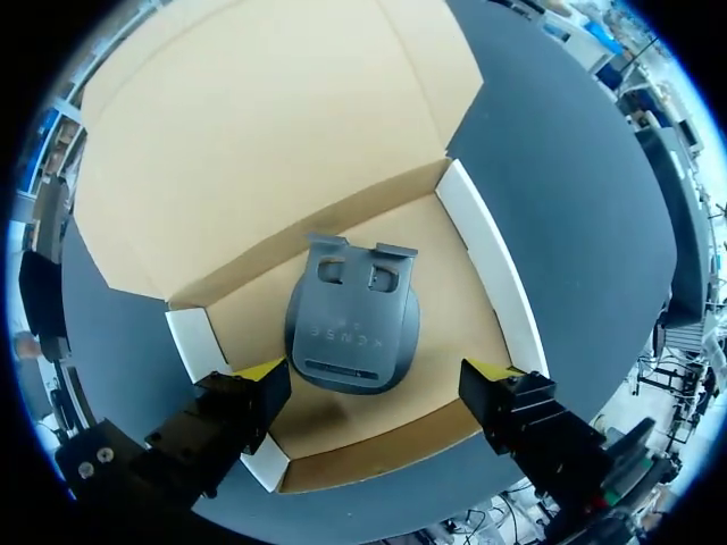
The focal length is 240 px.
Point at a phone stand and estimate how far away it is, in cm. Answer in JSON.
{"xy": [353, 328], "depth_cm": 13.2}
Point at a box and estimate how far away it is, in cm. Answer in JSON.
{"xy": [484, 256], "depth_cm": 13.6}
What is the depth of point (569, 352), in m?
0.151
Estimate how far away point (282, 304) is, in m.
0.153
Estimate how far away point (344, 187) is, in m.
0.114
